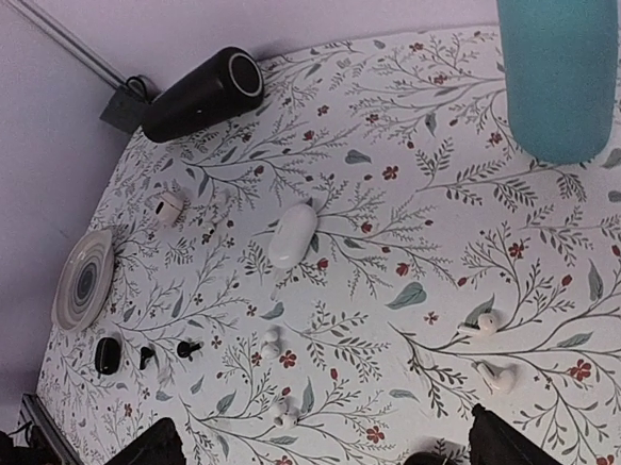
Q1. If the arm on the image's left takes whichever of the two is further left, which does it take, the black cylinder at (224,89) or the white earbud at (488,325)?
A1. The black cylinder

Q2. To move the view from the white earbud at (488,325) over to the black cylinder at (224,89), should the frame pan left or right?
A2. Left

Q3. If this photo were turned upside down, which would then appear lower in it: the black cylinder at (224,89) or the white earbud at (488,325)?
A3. The black cylinder

